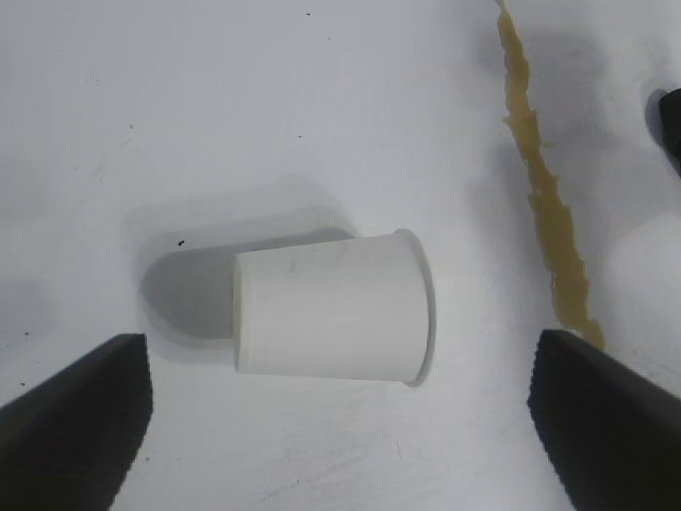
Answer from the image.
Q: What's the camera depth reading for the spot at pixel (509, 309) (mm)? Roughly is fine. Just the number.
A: 324
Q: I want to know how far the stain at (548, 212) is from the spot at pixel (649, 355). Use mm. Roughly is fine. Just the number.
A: 125
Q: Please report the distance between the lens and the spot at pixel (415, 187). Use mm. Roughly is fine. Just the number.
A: 301
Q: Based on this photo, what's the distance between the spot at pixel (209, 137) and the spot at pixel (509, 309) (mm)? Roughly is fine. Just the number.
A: 194
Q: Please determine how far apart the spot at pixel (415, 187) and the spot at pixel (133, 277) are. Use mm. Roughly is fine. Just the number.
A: 151
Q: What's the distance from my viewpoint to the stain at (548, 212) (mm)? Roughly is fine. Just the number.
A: 339
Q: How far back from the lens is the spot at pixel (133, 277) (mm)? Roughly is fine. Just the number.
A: 241
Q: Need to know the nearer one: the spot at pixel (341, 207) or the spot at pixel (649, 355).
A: spot at pixel (341, 207)
